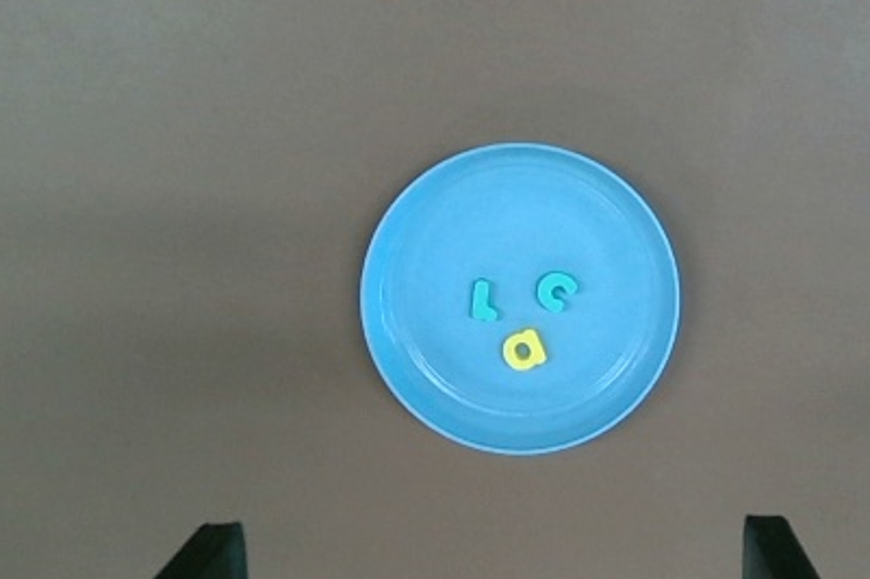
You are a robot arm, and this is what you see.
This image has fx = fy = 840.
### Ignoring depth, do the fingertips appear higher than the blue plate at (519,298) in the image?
no

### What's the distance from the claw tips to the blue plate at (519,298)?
37.8 cm

